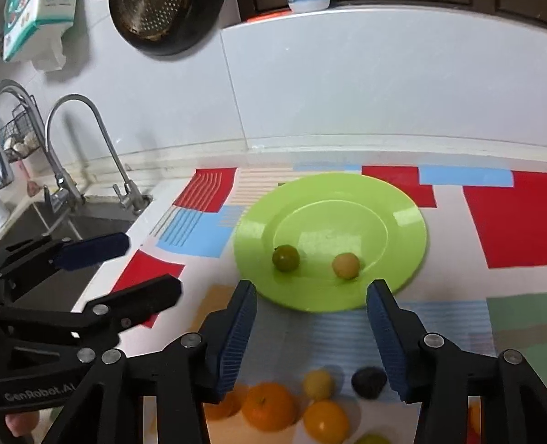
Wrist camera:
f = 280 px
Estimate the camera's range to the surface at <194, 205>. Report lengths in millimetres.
The depth is 432 millimetres.
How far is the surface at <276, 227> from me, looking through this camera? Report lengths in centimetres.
The depth is 35.0 centimetres.
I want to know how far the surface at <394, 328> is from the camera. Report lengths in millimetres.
Maybe 81 millimetres.
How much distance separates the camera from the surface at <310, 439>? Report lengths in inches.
Its depth is about 6.6 inches.
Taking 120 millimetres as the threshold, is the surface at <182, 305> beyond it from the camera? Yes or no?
Yes
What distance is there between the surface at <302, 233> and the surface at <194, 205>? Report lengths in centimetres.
Close to 19.0 centimetres.
